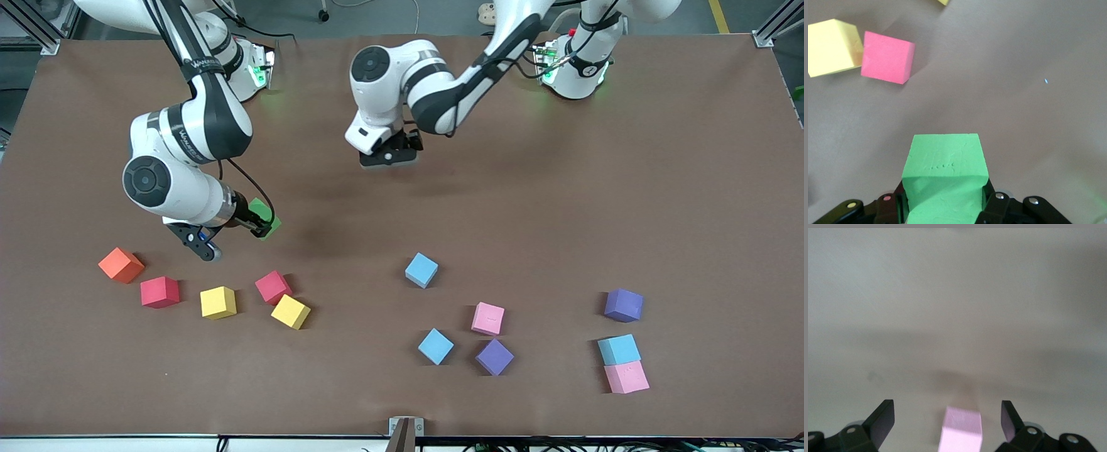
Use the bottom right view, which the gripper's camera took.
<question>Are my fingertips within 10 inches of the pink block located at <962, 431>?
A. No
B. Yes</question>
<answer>B</answer>
